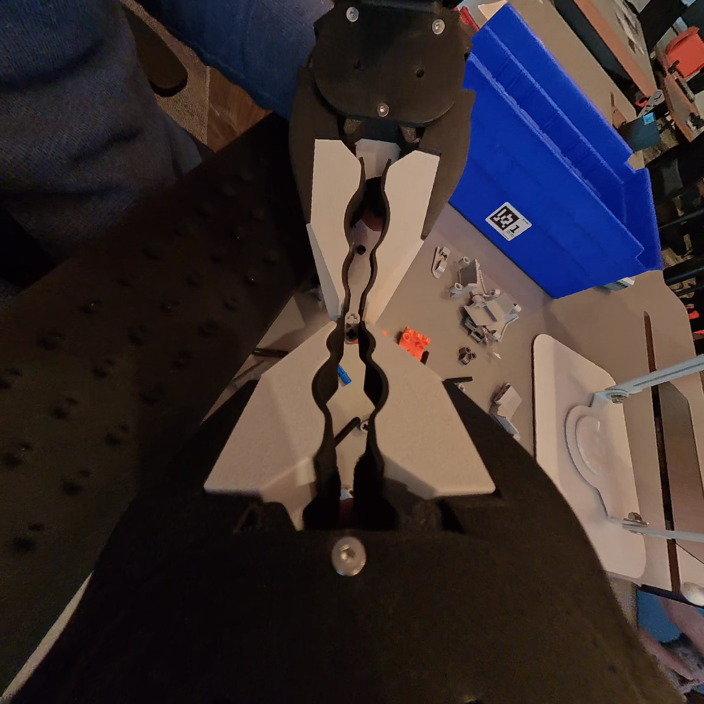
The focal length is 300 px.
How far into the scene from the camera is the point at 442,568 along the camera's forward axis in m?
0.048

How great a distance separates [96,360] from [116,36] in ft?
0.582

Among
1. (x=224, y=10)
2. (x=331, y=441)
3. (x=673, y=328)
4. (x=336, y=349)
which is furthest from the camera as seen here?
(x=673, y=328)

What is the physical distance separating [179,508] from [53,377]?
122 mm

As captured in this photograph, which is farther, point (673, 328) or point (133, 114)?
point (673, 328)

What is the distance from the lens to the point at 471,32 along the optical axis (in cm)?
54.1

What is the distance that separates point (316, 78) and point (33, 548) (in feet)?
0.767

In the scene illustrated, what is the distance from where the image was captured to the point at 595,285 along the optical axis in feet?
1.140

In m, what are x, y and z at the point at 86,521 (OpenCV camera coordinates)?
(-0.111, 0.070, 0.123)

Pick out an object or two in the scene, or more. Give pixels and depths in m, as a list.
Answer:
- orange brick (414,340): 0.251 m
- white tray (571,381): 0.346 m

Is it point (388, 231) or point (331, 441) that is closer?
point (331, 441)

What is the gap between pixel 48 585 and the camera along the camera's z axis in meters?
0.114

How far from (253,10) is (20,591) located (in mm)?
331

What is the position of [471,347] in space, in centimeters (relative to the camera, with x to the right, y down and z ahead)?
(11.8, -0.4, 29.1)

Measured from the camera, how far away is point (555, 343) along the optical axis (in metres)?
0.356

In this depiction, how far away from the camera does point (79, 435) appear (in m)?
0.129

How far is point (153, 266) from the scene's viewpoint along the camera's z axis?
163 millimetres

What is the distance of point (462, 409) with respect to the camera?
3.31 inches
